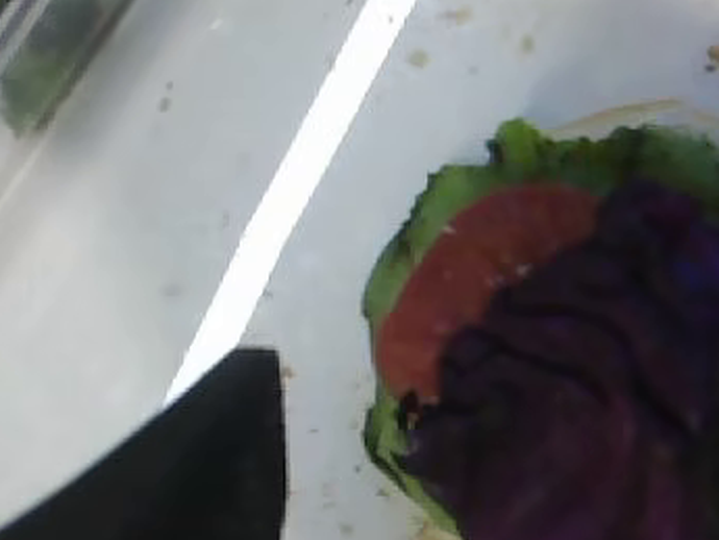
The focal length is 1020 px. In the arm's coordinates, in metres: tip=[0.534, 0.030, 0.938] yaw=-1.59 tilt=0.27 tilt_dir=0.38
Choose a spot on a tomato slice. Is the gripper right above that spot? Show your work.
Tomato slice: pixel (480, 272)
Spot straight below the gripper: (528, 309)
Offset right in the picture ≈ -0.010 m
Offset up in the picture ≈ 0.003 m
Picture right, in the arm's axes = (cos(yaw), sin(yaw)) = (cos(-1.59), sin(-1.59)) = (-0.019, -1.000)
Picture up, in the arm's axes = (-sin(yaw), cos(yaw)) = (1.000, -0.019)
Move = offset right * picture right + offset up * picture up = -0.010 * (-0.019, -1.000) + 0.003 * (1.000, -0.019) = (0.003, 0.010) m
New position = tip + move = (0.534, 0.030) + (0.003, 0.010) = (0.537, 0.040) m
Distance to move = sqrt(0.003^2 + 0.010^2) = 0.010 m
Lined up (within 0.02 m)? 0.010 < 0.02, so yes
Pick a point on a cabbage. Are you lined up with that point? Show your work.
Cabbage: pixel (638, 438)
Spot straight below the gripper: (528, 309)
Offset right in the picture ≈ 0.018 m
Offset up in the picture ≈ -0.017 m
Picture right, in the arm's axes = (cos(yaw), sin(yaw)) = (cos(-1.59), sin(-1.59)) = (-0.019, -1.000)
Picture up, in the arm's axes = (-sin(yaw), cos(yaw)) = (1.000, -0.019)
Move = offset right * picture right + offset up * picture up = 0.018 * (-0.019, -1.000) + (-0.017) * (1.000, -0.019) = (-0.017, -0.018) m
New position = tip + move = (0.534, 0.030) + (-0.017, -0.018) = (0.517, 0.012) m
Distance to move = sqrt((-0.017)^2 + (-0.018)^2) = 0.025 m
Lined up (within 0.02 m)? 0.025 >= 0.02, so no
